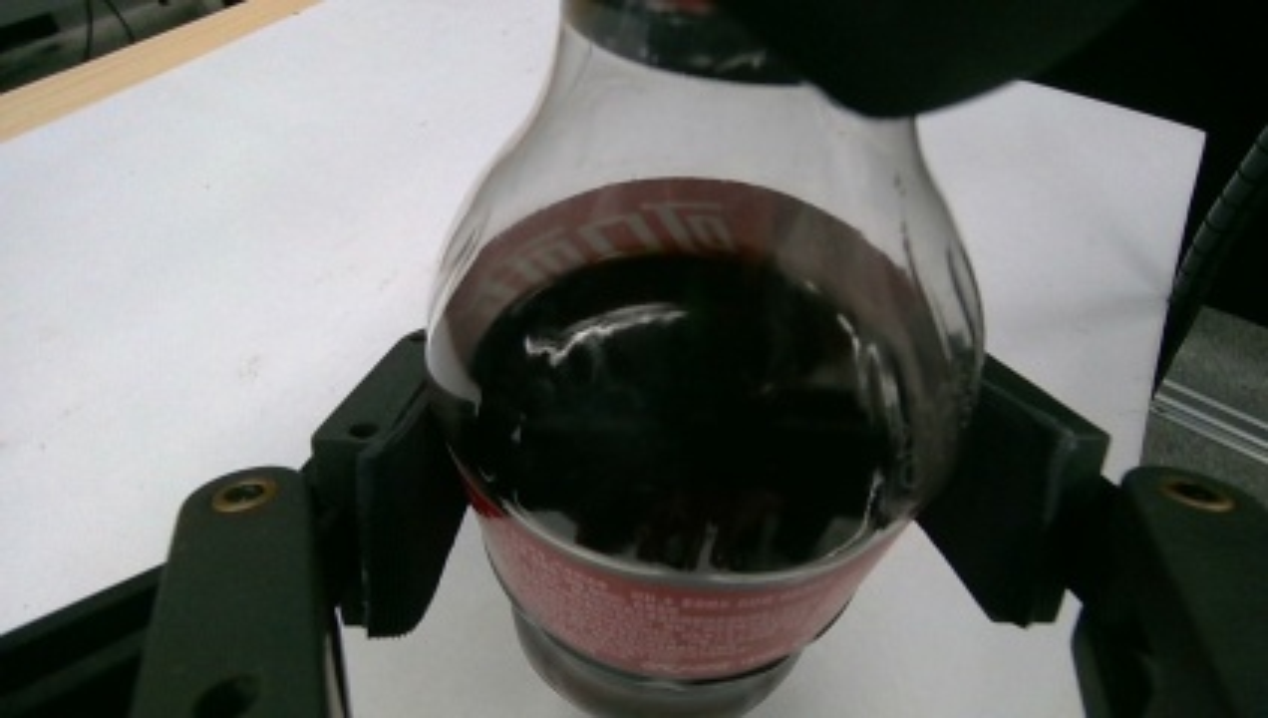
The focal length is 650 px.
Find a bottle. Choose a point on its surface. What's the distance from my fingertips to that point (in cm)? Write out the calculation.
Where the fingertips would meet: pixel (692, 371), depth ≈ 11.2 cm
Bottle: pixel (707, 321), depth ≈ 6.2 cm
Ahead = object depth − fingertip depth = 6.2 − 11.2 = -5.0 cm
Right of the fingertips ≈ -0.3 cm
Down from the fingertips ≈ -0.6 cm
Straight-line distance = √(ahead² + right² + down²) = √((-5.0)² + (-0.3)² + (-0.6)²) = 5.0 cm
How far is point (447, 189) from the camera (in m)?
0.296
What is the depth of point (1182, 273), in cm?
25.7
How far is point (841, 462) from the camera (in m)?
0.065
